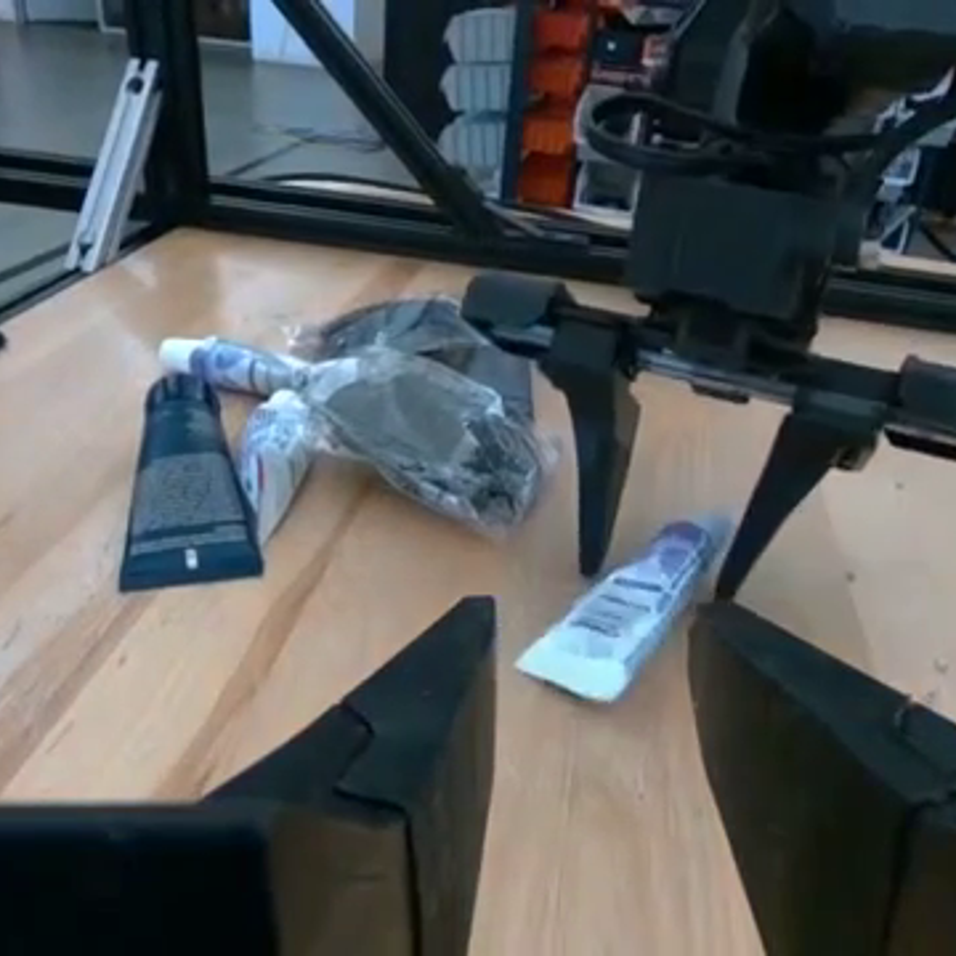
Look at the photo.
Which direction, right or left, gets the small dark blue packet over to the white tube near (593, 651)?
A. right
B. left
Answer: A.
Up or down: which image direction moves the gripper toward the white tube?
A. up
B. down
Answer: B.
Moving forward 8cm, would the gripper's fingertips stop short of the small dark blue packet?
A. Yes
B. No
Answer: A.
